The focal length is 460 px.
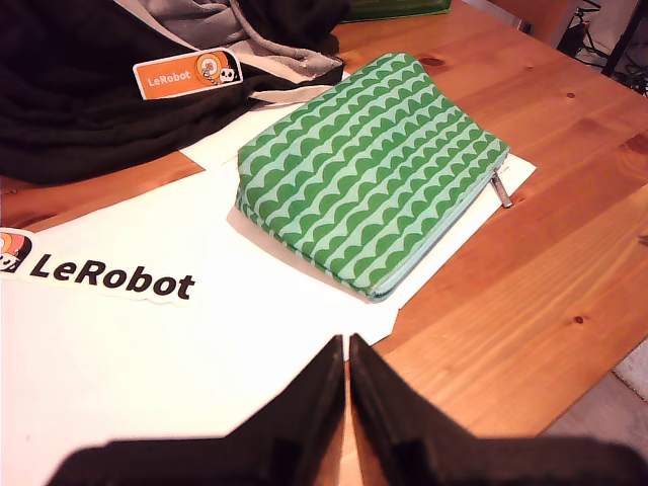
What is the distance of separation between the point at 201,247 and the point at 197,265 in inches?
0.65

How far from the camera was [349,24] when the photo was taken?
0.58 m

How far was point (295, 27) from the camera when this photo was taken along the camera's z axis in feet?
1.54

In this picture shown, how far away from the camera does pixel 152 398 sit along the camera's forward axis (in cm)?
26.5

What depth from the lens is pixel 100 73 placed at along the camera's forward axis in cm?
43.5

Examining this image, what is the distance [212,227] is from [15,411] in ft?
0.55

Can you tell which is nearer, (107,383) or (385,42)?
(107,383)

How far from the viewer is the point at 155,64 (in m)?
0.44

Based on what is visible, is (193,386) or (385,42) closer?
(193,386)

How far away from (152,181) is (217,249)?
0.10m

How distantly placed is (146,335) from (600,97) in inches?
19.90

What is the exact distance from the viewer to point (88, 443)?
0.810 feet

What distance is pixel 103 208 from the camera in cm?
35.8

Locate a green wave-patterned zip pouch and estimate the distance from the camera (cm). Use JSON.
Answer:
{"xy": [375, 167], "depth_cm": 34.0}

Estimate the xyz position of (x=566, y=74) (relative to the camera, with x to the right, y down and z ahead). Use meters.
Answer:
(0.268, -0.198, 0.524)

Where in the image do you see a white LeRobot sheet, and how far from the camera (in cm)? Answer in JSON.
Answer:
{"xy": [133, 344], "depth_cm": 28.5}

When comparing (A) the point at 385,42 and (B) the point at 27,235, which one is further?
(A) the point at 385,42

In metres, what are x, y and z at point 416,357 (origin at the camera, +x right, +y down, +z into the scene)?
(0.054, 0.069, 0.289)

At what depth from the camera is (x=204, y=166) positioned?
39.4 centimetres
